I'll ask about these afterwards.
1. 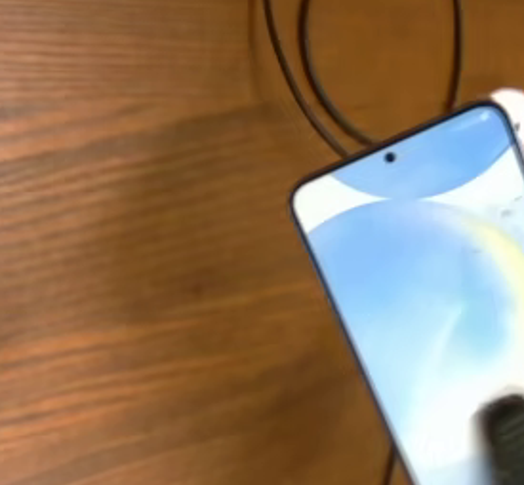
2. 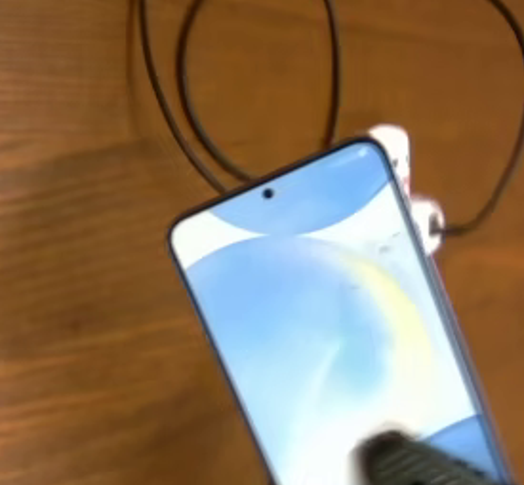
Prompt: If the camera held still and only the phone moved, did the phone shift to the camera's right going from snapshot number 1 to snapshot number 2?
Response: No.

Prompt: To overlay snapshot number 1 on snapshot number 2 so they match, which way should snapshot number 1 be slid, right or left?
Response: Left.

